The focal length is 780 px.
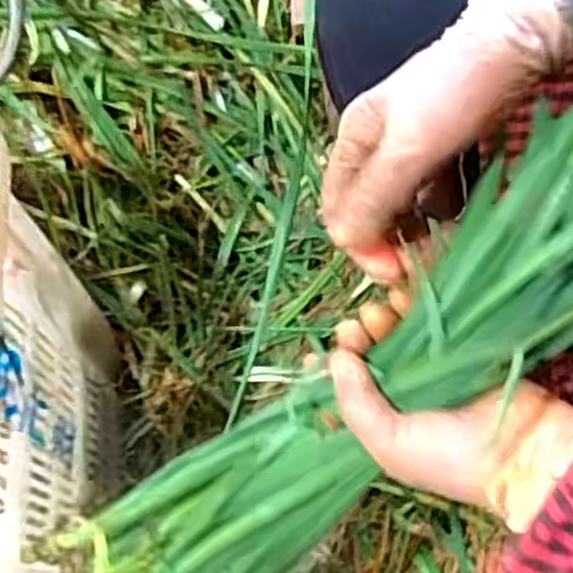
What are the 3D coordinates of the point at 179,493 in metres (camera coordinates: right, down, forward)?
(-0.059, 0.116, 0.436)

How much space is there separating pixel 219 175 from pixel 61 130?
157 millimetres

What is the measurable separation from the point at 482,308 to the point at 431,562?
0.452 metres

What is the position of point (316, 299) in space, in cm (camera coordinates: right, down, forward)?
(3.4, 1.5, 83.4)

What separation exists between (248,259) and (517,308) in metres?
0.516

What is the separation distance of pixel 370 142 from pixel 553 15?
3.98 inches

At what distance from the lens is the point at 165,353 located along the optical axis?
84.0 cm

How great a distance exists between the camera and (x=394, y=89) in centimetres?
38.0

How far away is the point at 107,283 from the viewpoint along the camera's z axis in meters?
0.842

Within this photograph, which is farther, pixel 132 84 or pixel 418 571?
pixel 132 84

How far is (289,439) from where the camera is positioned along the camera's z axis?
396mm

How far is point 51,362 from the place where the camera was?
2.075 feet

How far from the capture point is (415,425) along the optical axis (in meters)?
0.356

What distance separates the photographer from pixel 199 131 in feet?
2.787

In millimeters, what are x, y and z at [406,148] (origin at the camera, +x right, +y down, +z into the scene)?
(56, -63, 364)

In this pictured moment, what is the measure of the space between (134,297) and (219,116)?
0.206 metres

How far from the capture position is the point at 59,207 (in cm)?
84.3

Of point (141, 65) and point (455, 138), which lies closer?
point (455, 138)

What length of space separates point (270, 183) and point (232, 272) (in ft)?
0.356

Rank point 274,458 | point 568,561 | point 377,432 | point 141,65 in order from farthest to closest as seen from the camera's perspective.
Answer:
point 141,65 → point 274,458 → point 377,432 → point 568,561

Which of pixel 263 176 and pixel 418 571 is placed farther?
pixel 263 176

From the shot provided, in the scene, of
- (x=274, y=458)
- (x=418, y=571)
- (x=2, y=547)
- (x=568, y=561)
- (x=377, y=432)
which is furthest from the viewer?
(x=418, y=571)

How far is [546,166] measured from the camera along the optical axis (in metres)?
0.340
